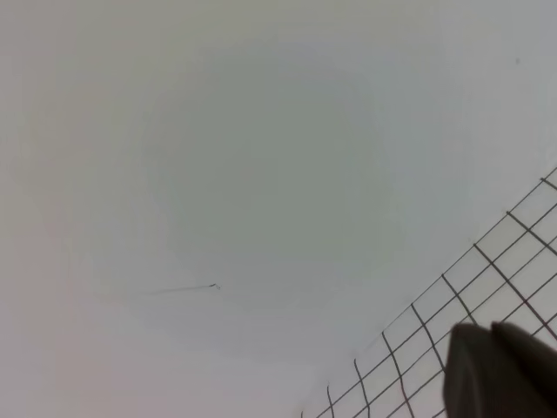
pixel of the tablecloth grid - (487, 288)
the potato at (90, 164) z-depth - No potato in view
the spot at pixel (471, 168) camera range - 0.545 m
